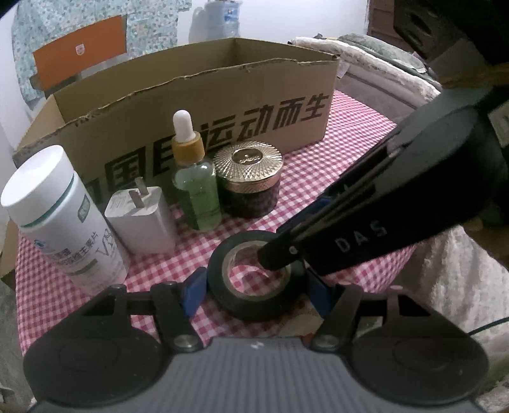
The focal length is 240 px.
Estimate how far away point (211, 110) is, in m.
0.172
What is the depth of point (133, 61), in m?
0.257
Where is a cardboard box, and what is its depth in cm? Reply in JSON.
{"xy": [223, 92], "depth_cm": 16.7}
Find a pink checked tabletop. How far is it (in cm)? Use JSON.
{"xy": [333, 152], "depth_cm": 27.3}
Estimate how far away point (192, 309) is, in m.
0.113
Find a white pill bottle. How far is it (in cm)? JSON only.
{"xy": [60, 216], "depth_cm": 9.7}
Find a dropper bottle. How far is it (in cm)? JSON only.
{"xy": [195, 177], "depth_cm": 15.5}
